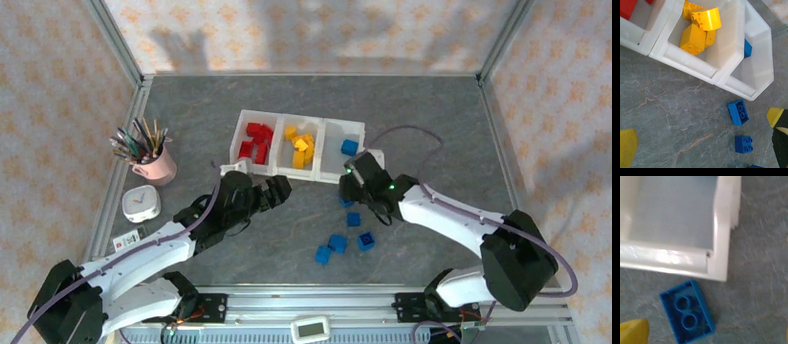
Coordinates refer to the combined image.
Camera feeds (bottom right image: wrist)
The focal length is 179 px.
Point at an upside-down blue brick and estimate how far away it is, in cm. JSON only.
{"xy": [687, 312], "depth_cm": 15.2}
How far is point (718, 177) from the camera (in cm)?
10.5
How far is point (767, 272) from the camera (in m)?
0.168
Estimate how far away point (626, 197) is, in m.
0.168
